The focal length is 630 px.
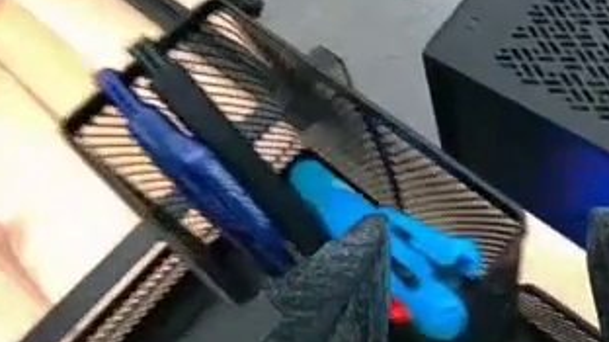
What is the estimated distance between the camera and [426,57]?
0.607 m

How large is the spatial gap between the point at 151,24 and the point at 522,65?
0.328 metres

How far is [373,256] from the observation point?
8.6cm

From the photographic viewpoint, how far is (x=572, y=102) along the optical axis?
0.542m

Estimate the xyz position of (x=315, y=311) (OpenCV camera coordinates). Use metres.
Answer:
(0.001, 0.015, 0.071)

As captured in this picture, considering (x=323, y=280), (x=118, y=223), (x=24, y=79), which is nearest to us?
(x=323, y=280)

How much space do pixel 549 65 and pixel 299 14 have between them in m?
0.915

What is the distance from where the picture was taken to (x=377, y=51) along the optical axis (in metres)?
1.308

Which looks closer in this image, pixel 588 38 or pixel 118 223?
pixel 118 223

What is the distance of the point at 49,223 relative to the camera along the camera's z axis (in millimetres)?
462

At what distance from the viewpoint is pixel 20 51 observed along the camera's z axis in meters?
0.536

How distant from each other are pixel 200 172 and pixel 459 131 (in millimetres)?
539

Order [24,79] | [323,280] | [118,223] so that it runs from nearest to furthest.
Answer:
[323,280] < [118,223] < [24,79]

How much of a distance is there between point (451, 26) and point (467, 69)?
5.3cm

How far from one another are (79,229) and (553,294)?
1.010 feet

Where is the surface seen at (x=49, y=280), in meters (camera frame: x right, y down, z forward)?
(-0.159, 0.068, 0.445)

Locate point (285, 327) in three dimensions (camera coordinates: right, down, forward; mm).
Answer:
(-2, 16, 68)

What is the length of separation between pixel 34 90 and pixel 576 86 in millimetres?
451

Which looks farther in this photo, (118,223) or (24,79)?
(24,79)

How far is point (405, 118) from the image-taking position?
1228mm

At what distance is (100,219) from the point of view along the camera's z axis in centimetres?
45.2

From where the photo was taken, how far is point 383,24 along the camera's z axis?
4.375 feet
